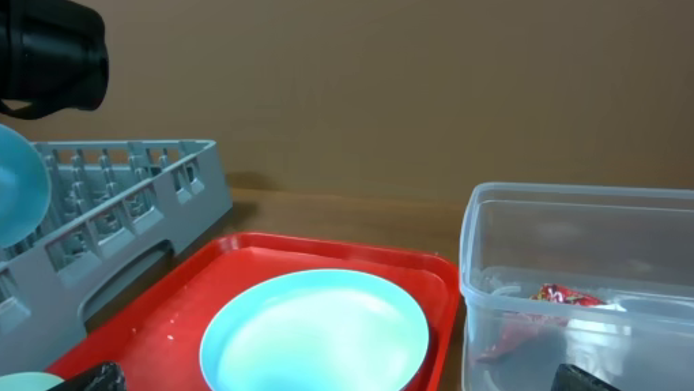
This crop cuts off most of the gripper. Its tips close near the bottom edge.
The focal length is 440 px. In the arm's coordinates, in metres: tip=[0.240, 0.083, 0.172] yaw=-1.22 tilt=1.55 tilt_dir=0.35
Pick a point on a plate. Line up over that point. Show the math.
Plate: pixel (316, 341)
Going straight down, the gripper lands: below the picture
Offset right in the picture ~ -0.033 m
Offset up in the picture ~ 0.225 m
Picture right, in the arm's axes = (cos(yaw), sin(yaw)) = (cos(-1.22), sin(-1.22)) = (0.344, -0.939)
Picture up, in the arm's axes = (-sin(yaw), cos(yaw)) = (0.939, 0.344)
Move = offset right * picture right + offset up * picture up = -0.033 * (0.344, -0.939) + 0.225 * (0.939, 0.344) = (0.200, 0.108) m
Goal = tip + move = (0.240, 0.083) + (0.200, 0.108) = (0.440, 0.191) m
Length of the move = sqrt(0.200**2 + 0.108**2) = 0.227 m
Lined up before the move (within 0.02 m)? 0.227 >= 0.02, so no
